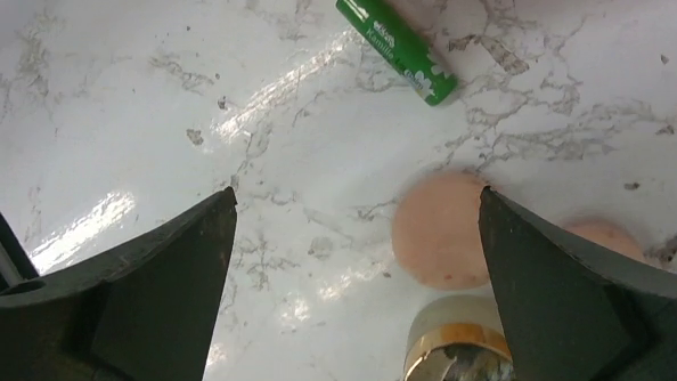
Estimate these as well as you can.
Operator: If this image were displayed mirrored, would the pink round disc show up on the right or left half?
Robot: left
Operator: If something struck the pink round disc on its right as seen in the photo, would the pink round disc move toward the middle or the edge of the frame?
Robot: the middle
